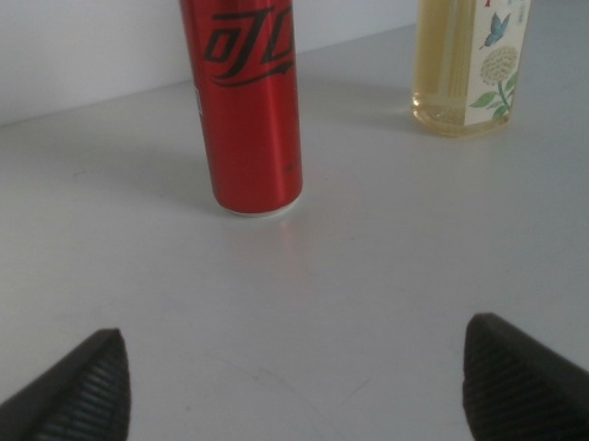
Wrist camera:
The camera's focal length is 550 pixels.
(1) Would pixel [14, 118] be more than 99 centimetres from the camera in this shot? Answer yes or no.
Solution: no
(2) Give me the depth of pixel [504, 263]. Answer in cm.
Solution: approximately 28.8 centimetres
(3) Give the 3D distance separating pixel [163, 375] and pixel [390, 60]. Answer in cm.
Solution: approximately 39.3 centimetres
